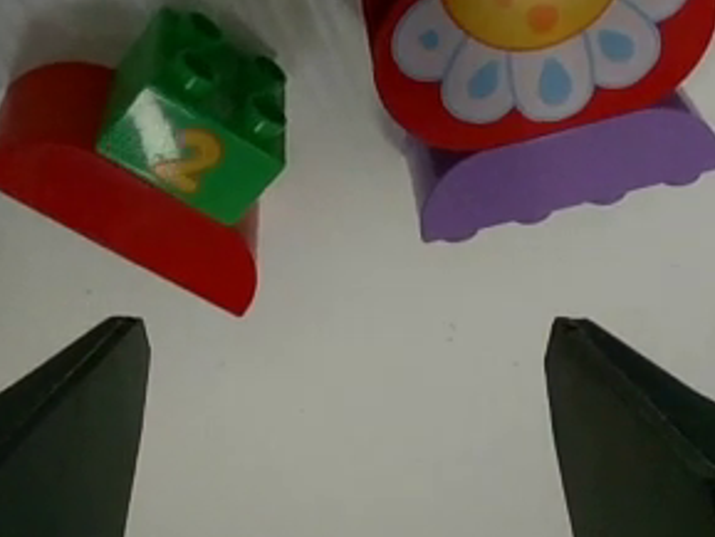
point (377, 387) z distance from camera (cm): 27.3
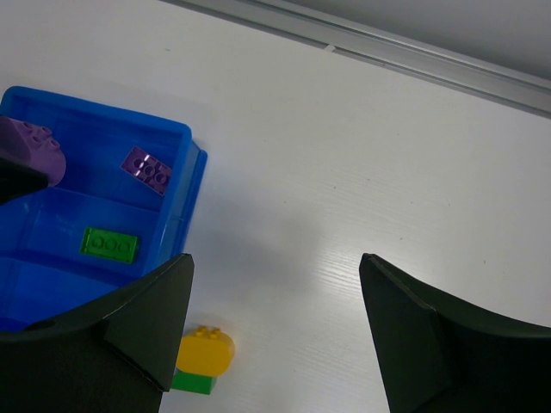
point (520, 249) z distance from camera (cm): 39.3
